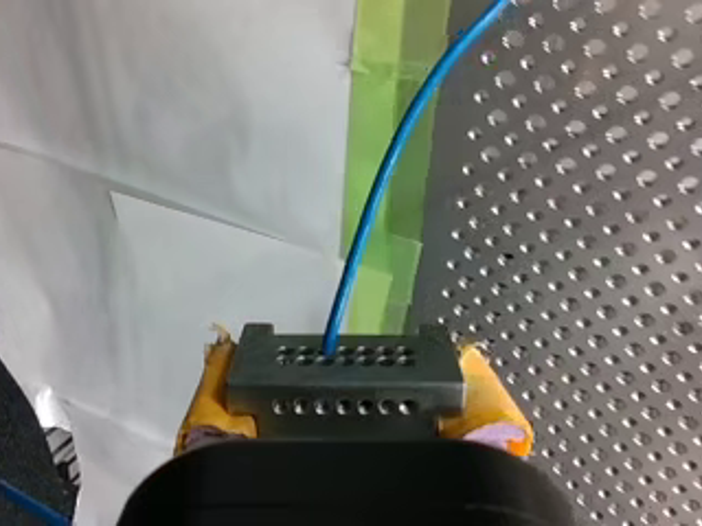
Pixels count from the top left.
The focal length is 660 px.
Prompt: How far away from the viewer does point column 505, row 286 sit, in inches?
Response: 15.6

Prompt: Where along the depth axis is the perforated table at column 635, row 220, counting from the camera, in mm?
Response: 357

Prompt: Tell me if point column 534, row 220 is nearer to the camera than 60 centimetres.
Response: yes

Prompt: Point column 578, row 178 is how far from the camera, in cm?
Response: 35.7

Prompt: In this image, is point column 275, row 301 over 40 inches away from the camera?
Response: no

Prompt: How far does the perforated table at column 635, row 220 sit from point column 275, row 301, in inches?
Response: 9.3

